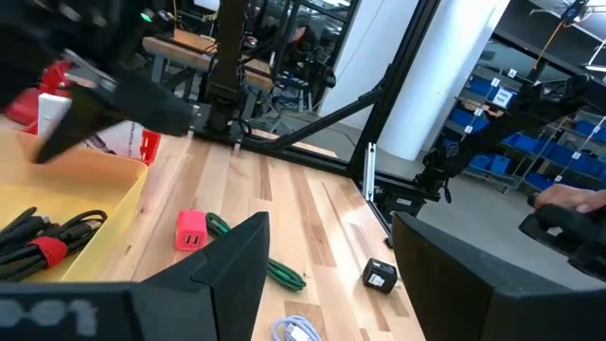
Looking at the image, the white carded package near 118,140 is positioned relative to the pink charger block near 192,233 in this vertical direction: up.
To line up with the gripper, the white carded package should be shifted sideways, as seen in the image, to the right.
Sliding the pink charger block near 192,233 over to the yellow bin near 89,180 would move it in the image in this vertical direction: up.
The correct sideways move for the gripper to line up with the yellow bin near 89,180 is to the left.
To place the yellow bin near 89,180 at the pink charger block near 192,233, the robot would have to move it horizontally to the right in the image.
